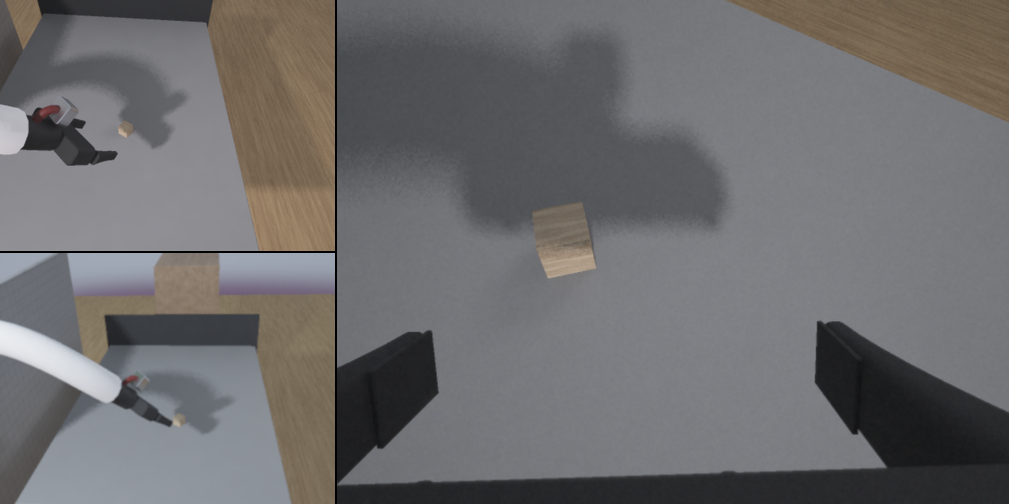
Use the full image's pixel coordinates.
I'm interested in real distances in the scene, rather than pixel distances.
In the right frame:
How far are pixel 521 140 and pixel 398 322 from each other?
144mm

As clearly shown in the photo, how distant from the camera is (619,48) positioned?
0.39 meters

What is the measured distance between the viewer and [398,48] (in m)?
0.39

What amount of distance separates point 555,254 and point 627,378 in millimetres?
73

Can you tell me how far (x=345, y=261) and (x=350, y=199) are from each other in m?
0.05

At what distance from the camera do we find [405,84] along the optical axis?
361mm

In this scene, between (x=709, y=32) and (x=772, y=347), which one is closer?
(x=772, y=347)

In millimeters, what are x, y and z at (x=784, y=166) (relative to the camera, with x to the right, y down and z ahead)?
(73, -56, 311)

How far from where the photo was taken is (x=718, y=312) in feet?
0.81

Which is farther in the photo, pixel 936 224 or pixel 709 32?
pixel 709 32

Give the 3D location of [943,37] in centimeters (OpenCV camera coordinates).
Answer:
(114.8, -91.2, 201.0)

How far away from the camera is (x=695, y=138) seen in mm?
326

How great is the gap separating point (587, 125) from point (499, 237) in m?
0.11

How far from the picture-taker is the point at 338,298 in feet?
0.83

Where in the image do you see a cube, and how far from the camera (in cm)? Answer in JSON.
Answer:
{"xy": [563, 239], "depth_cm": 24.2}

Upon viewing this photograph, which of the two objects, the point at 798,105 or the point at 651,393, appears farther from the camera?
the point at 798,105

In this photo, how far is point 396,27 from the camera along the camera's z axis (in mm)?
407

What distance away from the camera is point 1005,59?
1916 mm
